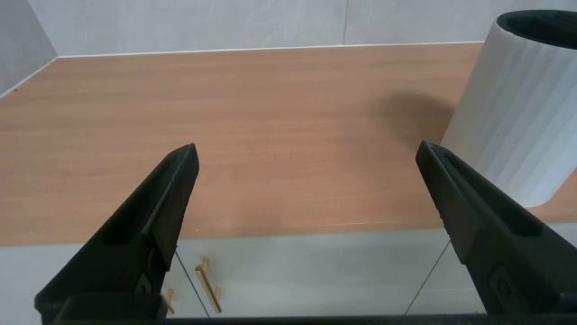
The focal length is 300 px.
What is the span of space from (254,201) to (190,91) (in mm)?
340

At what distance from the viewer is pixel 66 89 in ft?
2.052

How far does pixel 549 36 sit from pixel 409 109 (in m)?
0.244

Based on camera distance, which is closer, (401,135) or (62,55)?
(401,135)

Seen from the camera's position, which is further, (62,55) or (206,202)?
(62,55)

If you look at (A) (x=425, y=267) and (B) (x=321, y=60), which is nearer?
(A) (x=425, y=267)

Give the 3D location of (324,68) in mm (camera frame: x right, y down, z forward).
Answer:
(87, -228, 681)

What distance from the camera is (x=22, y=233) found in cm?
35.5

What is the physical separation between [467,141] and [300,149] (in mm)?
228

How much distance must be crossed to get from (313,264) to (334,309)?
215 millimetres

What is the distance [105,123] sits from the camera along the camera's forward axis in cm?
52.5

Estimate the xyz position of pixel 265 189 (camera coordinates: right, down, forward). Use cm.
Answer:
(-2.9, 3.1, 39.9)

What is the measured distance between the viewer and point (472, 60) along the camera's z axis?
2.334 feet

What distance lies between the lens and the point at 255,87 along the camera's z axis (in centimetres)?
61.6

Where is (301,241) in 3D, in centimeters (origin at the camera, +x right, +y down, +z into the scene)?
(1.8, 9.3, 36.3)

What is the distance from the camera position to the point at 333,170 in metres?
0.425

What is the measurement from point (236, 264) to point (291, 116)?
0.884 feet

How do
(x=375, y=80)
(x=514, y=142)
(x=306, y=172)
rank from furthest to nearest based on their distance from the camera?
(x=375, y=80) → (x=306, y=172) → (x=514, y=142)

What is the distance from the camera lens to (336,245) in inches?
14.88

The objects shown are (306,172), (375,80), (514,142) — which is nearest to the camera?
(514,142)

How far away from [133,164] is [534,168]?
52.6cm

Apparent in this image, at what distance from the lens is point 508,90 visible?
1.005 ft

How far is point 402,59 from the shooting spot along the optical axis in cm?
72.3
